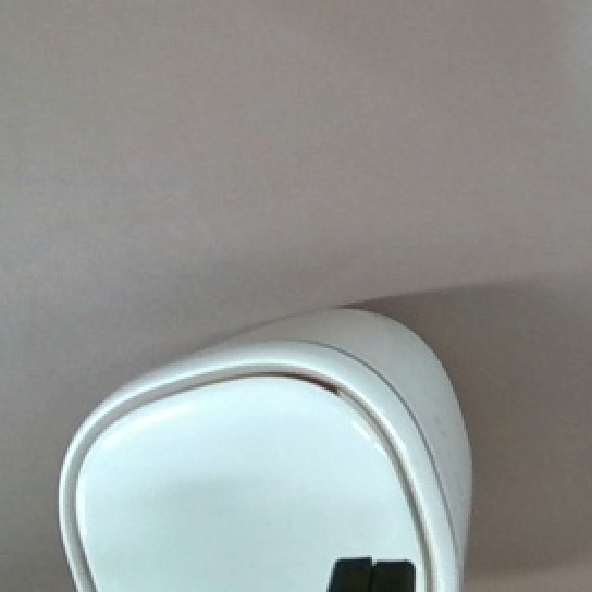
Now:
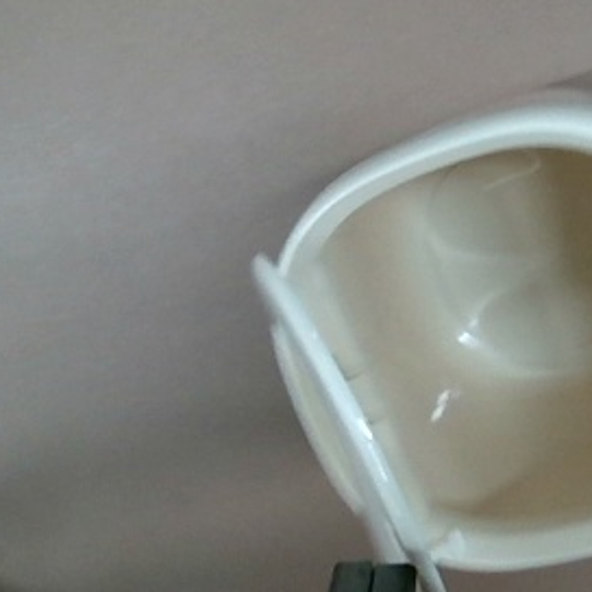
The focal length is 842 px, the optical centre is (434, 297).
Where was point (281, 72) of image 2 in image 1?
[138, 263]
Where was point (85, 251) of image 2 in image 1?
out of view
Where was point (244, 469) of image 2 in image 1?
out of view
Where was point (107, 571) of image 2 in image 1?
out of view
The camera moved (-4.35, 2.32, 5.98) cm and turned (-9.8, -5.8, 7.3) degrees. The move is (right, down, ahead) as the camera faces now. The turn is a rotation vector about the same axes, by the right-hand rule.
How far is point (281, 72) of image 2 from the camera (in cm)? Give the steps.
Same point in image 1: (138, 263)
Lens distortion: small
Corrected for the turn = (138, 263) rotated by (9.8, 5.8, -7.3) degrees = (215, 152)
Disparity in y = 152 - 72 = 80 px
Pixels from centre = 152 - 297 = -145 px
Depth = (focal length × move down - pixels from centre × move ahead) / disparity = (842 × 2.32 - (-145) × 5.98) / 80 = (1953.44 - (-867.1)) / 80 = 2820.54 / 80 = 35.3 cm
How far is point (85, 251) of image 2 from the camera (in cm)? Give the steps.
Same point in image 1: out of view, so can't triangulate
Depth by eye ≈ 39.8 cm
